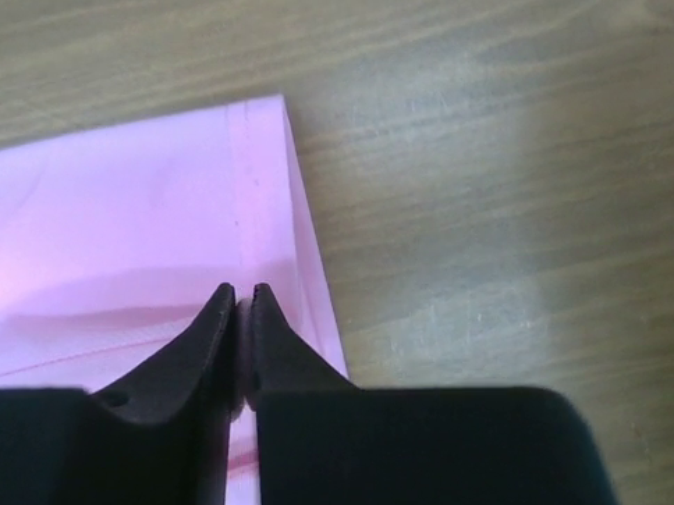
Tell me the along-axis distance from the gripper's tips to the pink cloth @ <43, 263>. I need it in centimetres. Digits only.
3.7

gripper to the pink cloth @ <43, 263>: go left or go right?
left

